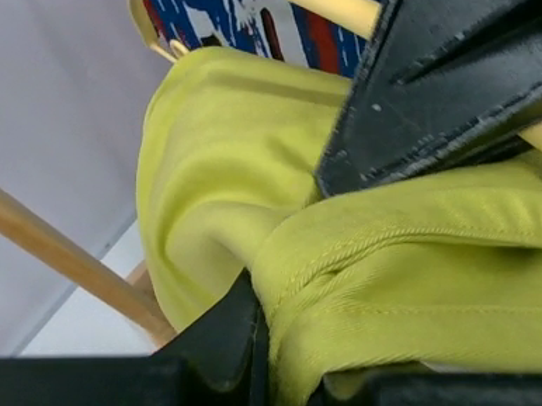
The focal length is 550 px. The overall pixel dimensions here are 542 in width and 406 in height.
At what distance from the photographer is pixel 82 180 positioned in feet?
2.28

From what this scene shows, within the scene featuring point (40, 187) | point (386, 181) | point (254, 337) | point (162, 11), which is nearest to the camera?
point (254, 337)

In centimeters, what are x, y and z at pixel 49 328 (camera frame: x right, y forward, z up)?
(-27.7, 69.3, -15.7)

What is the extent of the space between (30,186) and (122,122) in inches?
5.39

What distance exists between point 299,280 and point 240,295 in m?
0.01

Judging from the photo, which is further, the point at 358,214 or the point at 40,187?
the point at 40,187

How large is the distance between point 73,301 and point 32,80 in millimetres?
278

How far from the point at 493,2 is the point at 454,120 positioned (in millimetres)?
33

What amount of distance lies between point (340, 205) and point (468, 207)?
1.12 inches

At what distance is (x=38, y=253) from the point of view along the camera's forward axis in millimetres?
379

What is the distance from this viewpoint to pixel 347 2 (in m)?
0.16

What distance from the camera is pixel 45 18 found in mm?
592

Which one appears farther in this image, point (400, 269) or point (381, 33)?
point (381, 33)

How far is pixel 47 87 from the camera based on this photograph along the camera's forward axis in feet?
2.04

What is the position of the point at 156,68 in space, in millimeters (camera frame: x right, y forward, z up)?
(-148, 708, 174)

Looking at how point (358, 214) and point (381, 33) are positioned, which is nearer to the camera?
point (358, 214)

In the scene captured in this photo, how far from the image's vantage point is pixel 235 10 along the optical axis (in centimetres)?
40.5

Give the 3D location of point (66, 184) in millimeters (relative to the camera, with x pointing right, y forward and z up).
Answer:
(-252, 681, 23)

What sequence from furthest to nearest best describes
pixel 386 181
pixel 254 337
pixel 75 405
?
1. pixel 386 181
2. pixel 254 337
3. pixel 75 405

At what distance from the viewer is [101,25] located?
2.090 feet

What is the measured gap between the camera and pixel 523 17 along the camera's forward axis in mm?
131

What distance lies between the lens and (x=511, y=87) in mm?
132

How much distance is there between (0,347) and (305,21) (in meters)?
0.58
